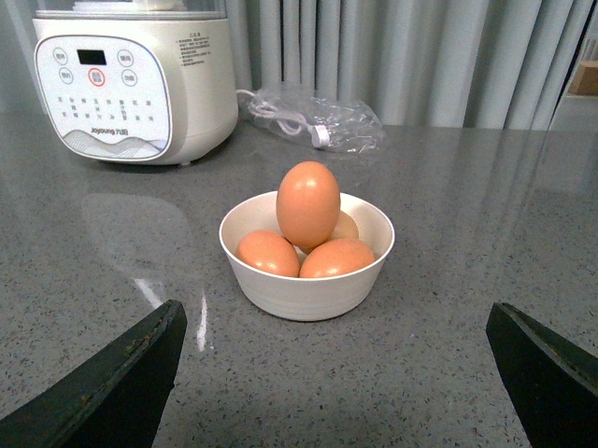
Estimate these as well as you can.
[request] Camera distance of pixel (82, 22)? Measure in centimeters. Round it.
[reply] About 37 centimeters.
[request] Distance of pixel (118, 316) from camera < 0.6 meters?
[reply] Yes.
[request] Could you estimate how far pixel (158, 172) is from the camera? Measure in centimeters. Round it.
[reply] About 46 centimeters.
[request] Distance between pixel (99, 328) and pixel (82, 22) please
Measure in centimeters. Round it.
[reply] About 31 centimeters.
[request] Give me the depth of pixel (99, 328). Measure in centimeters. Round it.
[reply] About 24 centimeters.
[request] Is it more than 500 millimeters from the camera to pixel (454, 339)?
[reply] No.
